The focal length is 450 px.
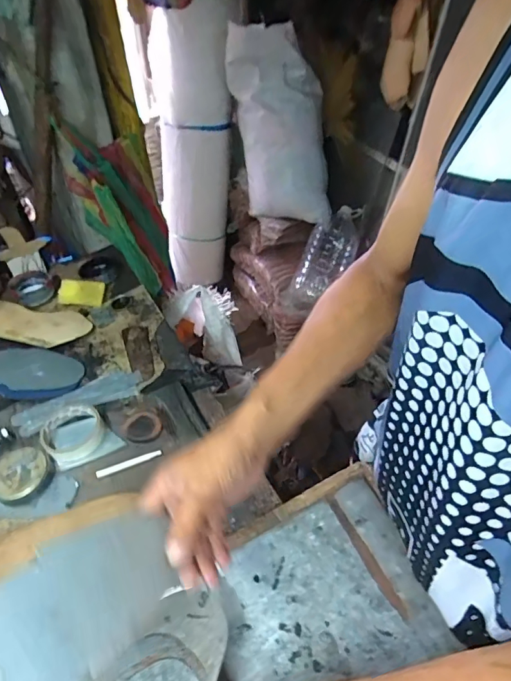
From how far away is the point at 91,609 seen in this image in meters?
0.335

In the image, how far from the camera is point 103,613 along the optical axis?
0.338m

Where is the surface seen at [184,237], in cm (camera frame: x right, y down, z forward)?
(-34.0, -49.4, 213.9)

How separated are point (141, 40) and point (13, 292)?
1.989 meters

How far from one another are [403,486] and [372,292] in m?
0.188

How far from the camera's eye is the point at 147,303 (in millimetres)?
883

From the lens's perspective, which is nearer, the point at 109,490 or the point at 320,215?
the point at 109,490

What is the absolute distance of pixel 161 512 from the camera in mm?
383

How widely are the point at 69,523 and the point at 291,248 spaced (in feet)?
5.226

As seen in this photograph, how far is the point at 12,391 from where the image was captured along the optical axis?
0.720 m

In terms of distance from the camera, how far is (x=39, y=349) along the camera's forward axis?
2.549 feet

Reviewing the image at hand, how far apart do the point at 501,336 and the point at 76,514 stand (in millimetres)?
531

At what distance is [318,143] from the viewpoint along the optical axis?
1737mm

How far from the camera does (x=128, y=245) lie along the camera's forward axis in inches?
33.94

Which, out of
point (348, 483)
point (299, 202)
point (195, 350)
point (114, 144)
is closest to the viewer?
point (348, 483)

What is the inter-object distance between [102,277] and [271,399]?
0.638m

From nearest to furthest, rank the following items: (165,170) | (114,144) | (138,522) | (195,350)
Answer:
(138,522), (114,144), (195,350), (165,170)

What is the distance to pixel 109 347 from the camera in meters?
0.812

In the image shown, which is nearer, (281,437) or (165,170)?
(281,437)

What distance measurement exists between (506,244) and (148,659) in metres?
0.423

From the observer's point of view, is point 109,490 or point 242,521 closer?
point 242,521

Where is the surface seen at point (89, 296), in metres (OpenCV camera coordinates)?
(-0.330, -0.088, 0.890)

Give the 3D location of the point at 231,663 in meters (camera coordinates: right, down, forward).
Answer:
(-0.024, 0.315, 0.436)
